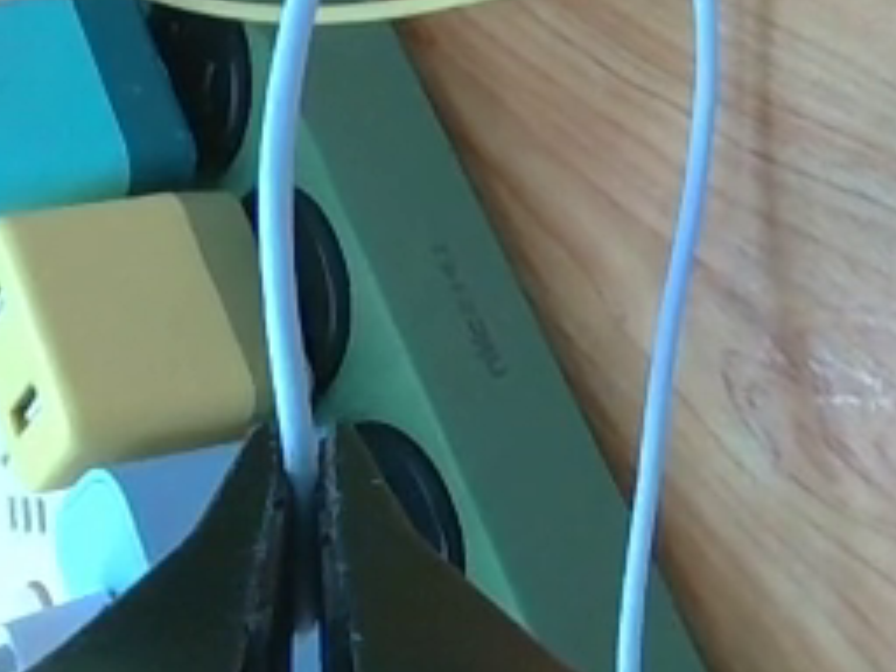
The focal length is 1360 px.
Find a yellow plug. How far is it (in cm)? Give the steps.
Location: (106, 313)
Opposite edges: (87, 204), (156, 454)
Size in pixels = √((156 - 87)² + (454 - 204)²) = 259 px
Real size ≈ 4.1 cm
Depth = focal length · real size / size in pixels = 1360 · 4.1 / 259 = 21.5 cm
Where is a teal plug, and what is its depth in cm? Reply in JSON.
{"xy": [29, 103], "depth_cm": 22.6}
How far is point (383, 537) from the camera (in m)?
0.11
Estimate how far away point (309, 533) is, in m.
0.12
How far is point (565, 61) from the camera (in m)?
0.22
